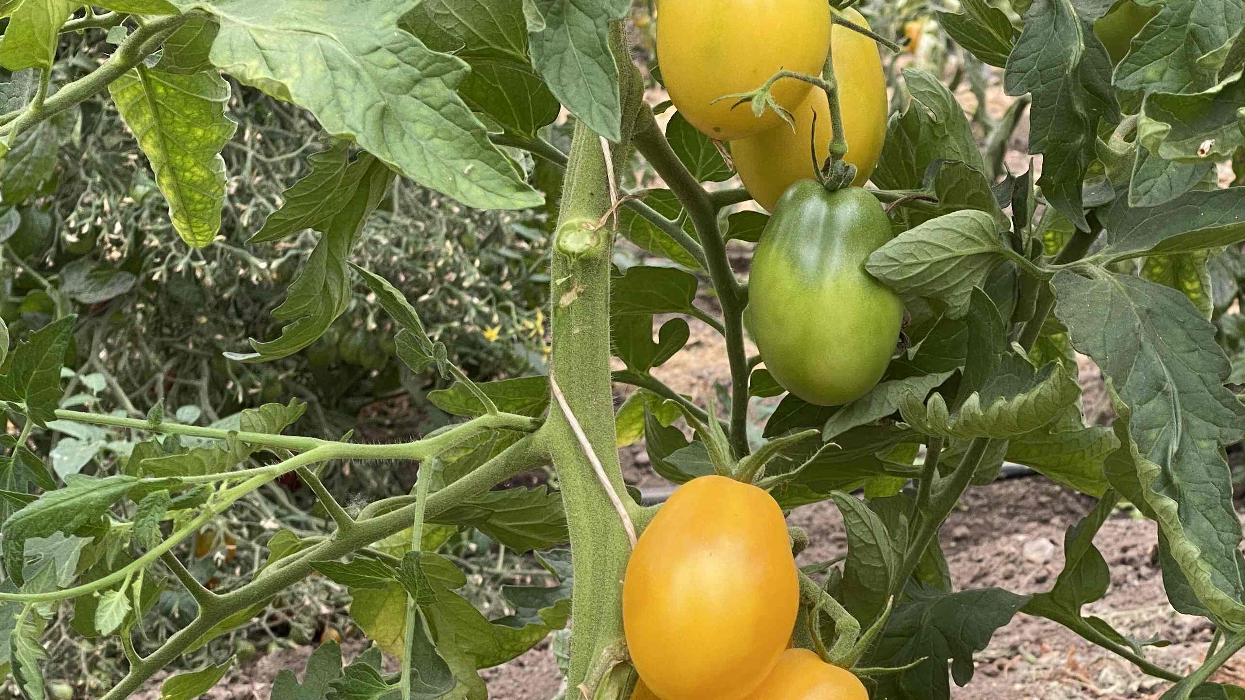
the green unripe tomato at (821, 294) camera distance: 69.1 cm
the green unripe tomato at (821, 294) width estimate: 4.2 cm
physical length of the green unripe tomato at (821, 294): 6.5 cm
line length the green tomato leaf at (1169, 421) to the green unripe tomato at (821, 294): 10.6 cm
